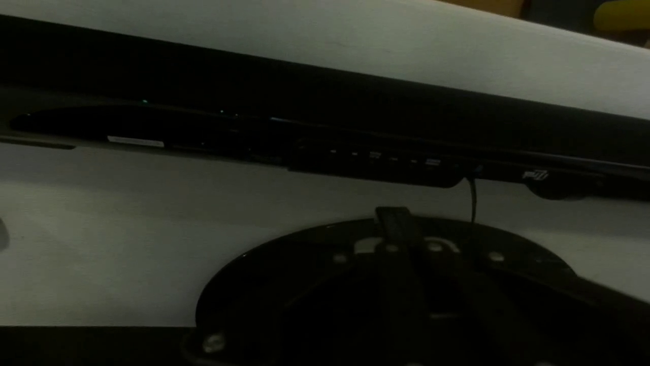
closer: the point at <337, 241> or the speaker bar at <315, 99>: the speaker bar at <315, 99>
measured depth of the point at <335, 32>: 28.2 centimetres
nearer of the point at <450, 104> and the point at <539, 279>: the point at <539, 279>
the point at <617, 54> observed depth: 31.9 centimetres
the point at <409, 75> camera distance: 30.1 centimetres
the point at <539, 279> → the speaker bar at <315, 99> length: 16.2 centimetres
